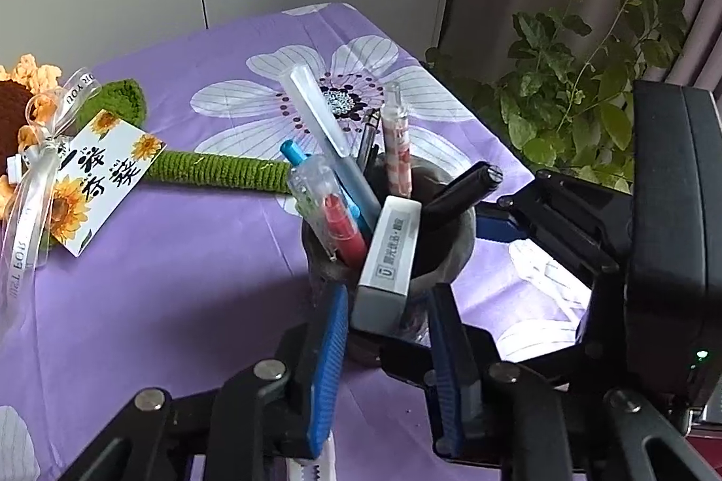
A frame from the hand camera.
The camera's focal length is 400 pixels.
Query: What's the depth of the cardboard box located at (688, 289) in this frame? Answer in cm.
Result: This photo doesn't show any cardboard box.
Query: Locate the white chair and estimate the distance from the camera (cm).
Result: I don't see the white chair anywhere in the frame.
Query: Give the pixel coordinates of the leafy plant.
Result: (573, 100)
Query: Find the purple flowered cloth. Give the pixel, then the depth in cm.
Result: (129, 290), 21.8 centimeters
